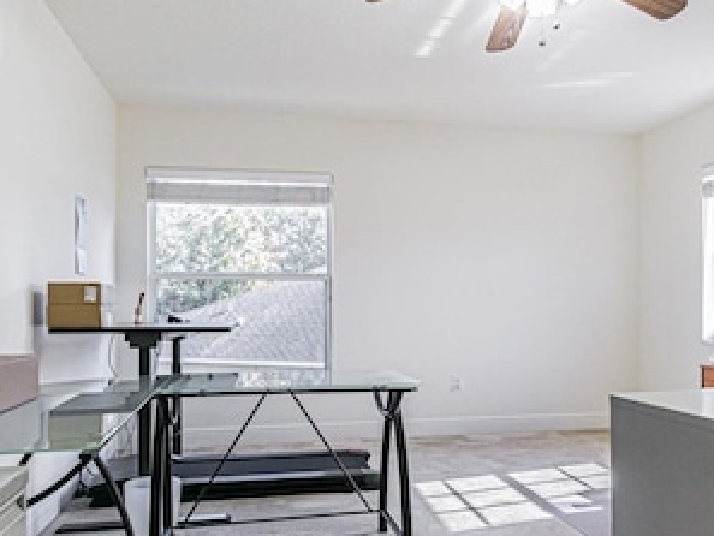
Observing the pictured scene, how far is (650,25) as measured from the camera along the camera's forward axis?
150 inches

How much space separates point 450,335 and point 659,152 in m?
2.33

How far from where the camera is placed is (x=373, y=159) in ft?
19.2

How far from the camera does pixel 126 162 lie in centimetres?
565

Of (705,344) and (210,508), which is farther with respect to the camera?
(705,344)

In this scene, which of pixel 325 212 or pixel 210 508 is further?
pixel 325 212

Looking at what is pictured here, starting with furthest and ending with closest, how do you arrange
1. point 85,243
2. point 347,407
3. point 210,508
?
1. point 347,407
2. point 85,243
3. point 210,508

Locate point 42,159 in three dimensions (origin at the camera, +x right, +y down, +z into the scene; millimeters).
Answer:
(-1524, -507, 3714)

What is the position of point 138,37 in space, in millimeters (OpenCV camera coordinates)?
(-1195, -1260, 4252)

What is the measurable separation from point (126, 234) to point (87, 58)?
1.42 metres

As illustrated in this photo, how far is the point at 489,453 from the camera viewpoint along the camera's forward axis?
5053 millimetres

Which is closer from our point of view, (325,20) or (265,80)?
(325,20)

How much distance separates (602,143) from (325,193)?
2.47 metres

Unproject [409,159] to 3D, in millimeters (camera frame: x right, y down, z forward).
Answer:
(458, -861, 5911)

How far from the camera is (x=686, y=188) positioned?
17.9 feet

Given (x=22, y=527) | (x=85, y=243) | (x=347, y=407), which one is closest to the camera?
(x=22, y=527)

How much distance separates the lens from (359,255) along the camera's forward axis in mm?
5774

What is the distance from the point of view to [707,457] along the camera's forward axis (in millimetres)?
1843

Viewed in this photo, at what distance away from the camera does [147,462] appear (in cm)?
396

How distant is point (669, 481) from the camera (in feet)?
6.57

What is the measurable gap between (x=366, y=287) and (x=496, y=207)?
1311 millimetres

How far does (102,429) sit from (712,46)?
3.89 metres

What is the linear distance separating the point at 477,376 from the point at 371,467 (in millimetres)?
1645
